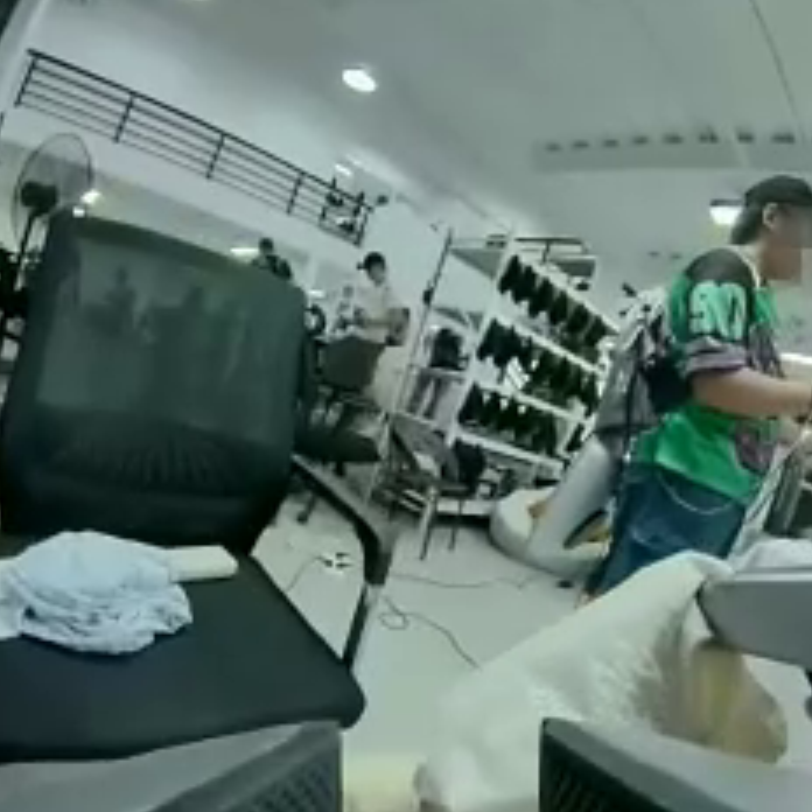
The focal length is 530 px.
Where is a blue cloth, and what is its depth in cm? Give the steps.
Location: (663, 512)
Endpoints: (613, 525), (717, 555)
Apparent span = √((717 - 613)² + (555 - 525)²) = 108 px
Real span ≈ 25.0 cm
Depth = focal length × real span / apparent span = 530 × 25.0 / 108 = 122.7 cm
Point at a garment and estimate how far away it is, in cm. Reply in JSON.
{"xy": [719, 302], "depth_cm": 104.2}
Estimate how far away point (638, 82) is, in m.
2.519
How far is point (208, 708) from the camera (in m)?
0.543
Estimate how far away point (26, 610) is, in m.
0.524
